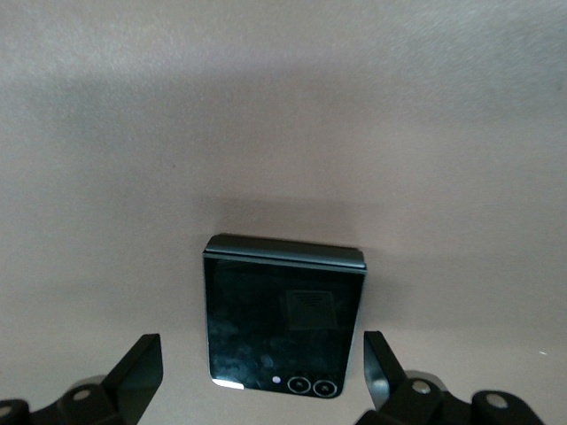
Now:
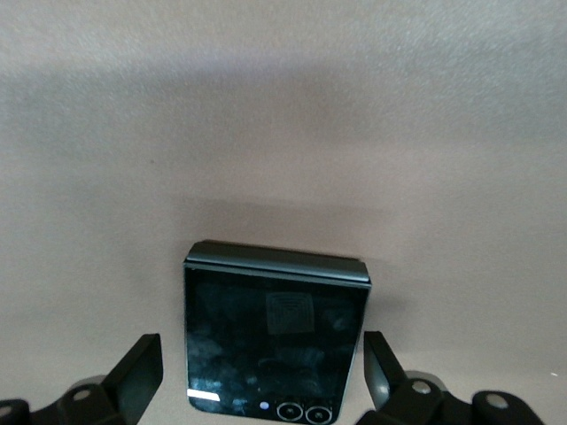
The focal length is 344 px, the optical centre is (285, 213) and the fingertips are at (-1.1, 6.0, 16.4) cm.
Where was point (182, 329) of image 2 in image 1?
[203, 312]
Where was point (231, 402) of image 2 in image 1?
[247, 377]
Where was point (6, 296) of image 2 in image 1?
[53, 284]
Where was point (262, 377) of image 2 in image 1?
[274, 354]
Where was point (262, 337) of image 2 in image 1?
[273, 318]
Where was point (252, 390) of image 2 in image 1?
[265, 365]
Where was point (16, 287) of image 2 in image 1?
[61, 276]
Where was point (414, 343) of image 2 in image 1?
[409, 323]
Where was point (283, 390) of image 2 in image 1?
[293, 365]
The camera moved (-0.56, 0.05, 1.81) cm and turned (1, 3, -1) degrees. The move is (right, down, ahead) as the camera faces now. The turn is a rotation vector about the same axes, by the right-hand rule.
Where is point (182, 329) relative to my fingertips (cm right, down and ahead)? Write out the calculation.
In image 1: (203, 312)
Lens distortion: small, but there's too little parallax to triangulate reliably
Estimated depth ≈ 16.0 cm
Right of the camera = (x − centre x) × depth ÷ focal length = (182 − 285) × 16.0 ÷ 344 = -4.8 cm
Down from the camera = (y − centre y) × depth ÷ focal length = (329 − 213) × 16.0 ÷ 344 = 5.4 cm
Offset = (right, down, depth) − fingertips = (-4.8, 5.4, 16.0) − (-1.1, 6.0, 16.4) = (-3.7, -0.6, -0.4) cm
Between the fingers? maybe
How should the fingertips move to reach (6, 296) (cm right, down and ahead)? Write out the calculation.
In image 1: (53, 284)
Lens distortion: small
With the camera's turn undone = (53, 284) rotated by (-1, -3, 1) degrees = (24, 289)
Disparity in x = 24 − 6 = 18 px
Pixels from centre = 24 − 285 = -261 px
Depth = (focal length × move right − pixels from centre × move ahead) ÷ disparity = (344 × (-0.56) − (-261) × 1.81) ÷ 18 = (-192.64 − (-472.41)) ÷ 18 = 279.77 ÷ 18 = 15.5 cm
Right of the camera = (x − centre x) × depth ÷ focal length = (6 − 285) × 15.5 ÷ 344 = -12.6 cm
Down from the camera = (y − centre y) × depth ÷ focal length = (296 − 213) × 15.5 ÷ 344 = 3.7 cm
Offset = (right, down, depth) − fingertips = (-12.6, 3.7, 15.5) − (-1.1, 6.0, 16.4) = (-11.5, -2.3, -0.9) cm
Between the fingers? no
